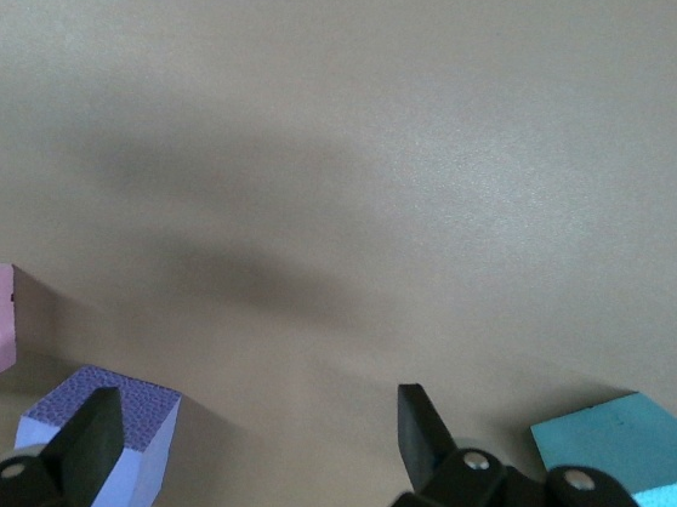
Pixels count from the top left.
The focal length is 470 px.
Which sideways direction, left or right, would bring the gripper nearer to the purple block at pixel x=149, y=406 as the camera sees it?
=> left
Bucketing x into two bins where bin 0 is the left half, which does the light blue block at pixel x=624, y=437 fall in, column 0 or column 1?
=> column 1
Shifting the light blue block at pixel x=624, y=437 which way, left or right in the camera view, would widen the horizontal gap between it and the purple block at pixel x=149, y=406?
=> right
